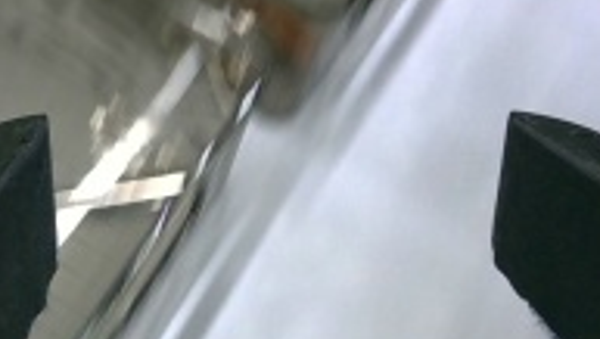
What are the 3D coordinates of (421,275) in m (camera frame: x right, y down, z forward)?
(0.044, 0.039, 0.261)

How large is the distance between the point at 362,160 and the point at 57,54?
0.424 ft

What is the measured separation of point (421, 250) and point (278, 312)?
61mm

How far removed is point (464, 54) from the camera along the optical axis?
12.17 inches

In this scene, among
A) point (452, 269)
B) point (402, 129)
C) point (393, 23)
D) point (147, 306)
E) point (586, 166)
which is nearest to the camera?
point (586, 166)

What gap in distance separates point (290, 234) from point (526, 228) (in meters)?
0.161

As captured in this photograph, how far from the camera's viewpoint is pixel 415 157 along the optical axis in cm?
28.1

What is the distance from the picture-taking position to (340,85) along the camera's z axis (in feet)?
0.942

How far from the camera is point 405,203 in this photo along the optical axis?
0.272 metres

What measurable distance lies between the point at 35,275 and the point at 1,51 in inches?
7.62

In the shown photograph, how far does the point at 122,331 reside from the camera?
0.732ft

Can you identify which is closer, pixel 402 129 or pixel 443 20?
pixel 402 129

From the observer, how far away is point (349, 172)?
0.271m

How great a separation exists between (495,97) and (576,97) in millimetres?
39

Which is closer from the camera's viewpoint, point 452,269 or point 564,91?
point 452,269

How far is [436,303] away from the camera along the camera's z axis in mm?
258

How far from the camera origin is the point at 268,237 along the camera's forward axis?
252 millimetres

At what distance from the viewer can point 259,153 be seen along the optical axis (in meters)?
0.265

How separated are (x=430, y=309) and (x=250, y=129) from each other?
95mm

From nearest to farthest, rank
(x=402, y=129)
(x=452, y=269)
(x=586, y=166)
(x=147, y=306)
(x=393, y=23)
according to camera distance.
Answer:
(x=586, y=166), (x=147, y=306), (x=452, y=269), (x=402, y=129), (x=393, y=23)

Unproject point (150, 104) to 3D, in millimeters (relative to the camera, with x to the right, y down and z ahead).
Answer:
(-59, -26, 262)

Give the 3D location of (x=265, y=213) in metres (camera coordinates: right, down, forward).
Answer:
(-0.013, 0.016, 0.256)
